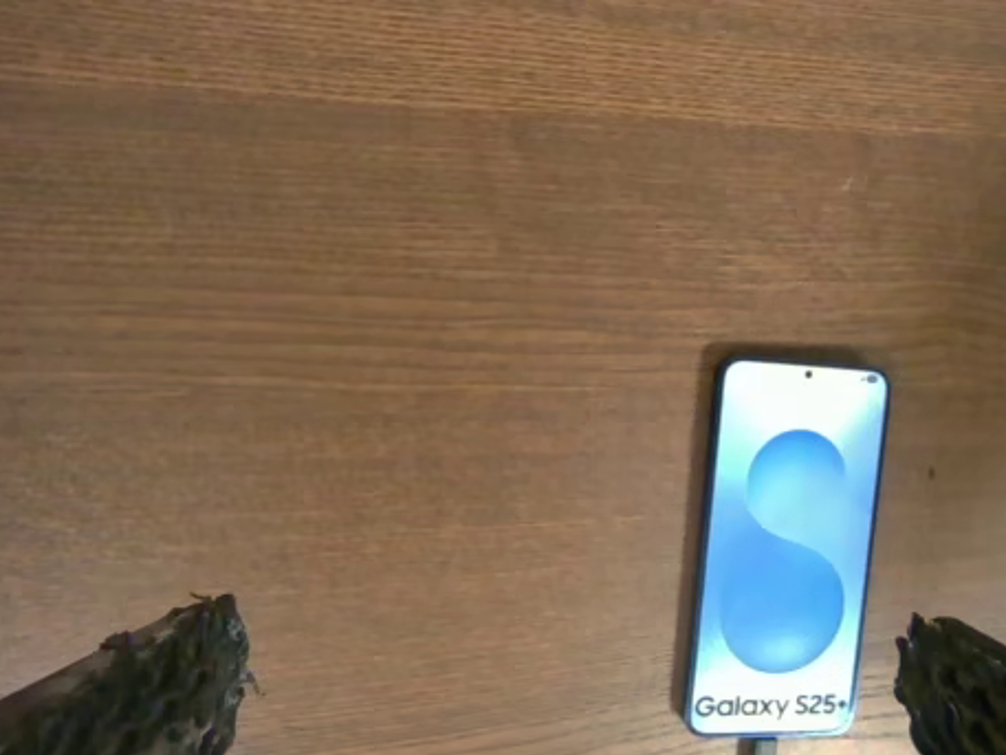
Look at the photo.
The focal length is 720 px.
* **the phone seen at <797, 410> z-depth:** 29.2 cm
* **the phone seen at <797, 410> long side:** 15.6 cm
